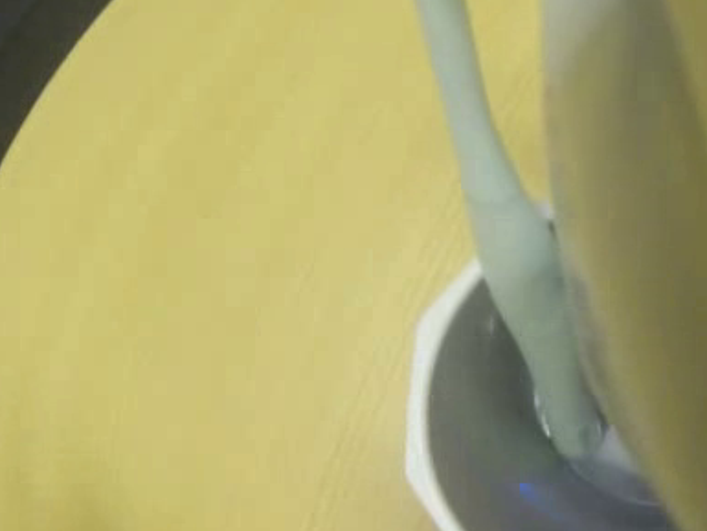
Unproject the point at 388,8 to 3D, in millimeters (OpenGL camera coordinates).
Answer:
(5, 152, -294)

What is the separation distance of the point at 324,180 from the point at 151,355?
5.54 inches

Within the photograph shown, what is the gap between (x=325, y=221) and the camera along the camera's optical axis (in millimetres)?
270

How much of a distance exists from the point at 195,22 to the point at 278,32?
0.310 ft

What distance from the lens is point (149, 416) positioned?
11.86 inches

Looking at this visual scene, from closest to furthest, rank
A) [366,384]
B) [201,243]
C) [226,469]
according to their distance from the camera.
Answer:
[366,384] → [226,469] → [201,243]

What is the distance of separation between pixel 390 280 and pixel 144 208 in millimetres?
179

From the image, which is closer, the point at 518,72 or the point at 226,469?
the point at 518,72

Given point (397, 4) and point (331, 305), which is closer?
point (331, 305)

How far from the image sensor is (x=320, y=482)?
0.796 feet

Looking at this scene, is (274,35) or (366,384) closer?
(366,384)

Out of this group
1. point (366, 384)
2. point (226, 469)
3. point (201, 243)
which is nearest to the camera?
point (366, 384)

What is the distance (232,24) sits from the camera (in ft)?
1.163

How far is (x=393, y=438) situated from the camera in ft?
0.755

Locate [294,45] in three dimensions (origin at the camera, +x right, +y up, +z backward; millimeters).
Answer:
(-45, 135, -317)

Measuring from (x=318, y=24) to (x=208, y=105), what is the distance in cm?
8.1

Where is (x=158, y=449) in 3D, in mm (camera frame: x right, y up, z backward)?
(-115, -103, -294)

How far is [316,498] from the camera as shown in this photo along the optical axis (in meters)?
0.242

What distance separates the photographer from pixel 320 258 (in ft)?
0.873

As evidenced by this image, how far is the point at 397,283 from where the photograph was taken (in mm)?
244

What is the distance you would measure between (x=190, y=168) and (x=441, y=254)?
0.170m

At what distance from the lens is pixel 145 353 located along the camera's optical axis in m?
0.310

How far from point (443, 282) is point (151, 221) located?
18.9 cm
